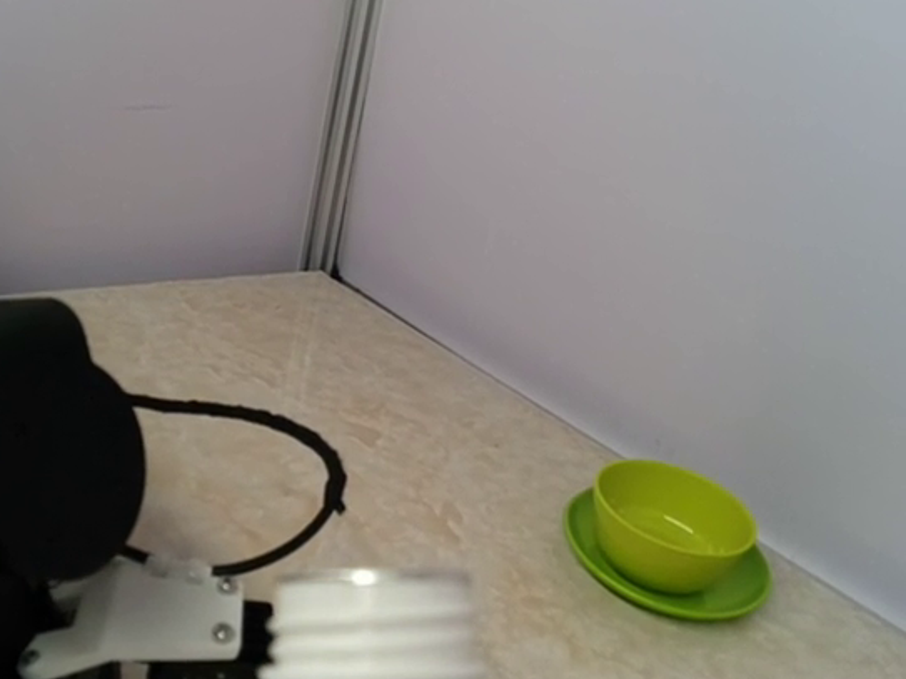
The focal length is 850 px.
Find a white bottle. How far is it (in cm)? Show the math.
Pixel: (369, 639)
Edge pixels: (276, 639), (474, 639)
Span in the image = 474 - 276 = 198 px
True span ~ 2.1 cm
Depth = focal length * true span / span in the image = 850 * 2.1 / 198 = 9.0 cm
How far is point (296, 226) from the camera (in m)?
1.046
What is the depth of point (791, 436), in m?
0.624
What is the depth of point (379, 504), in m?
0.579
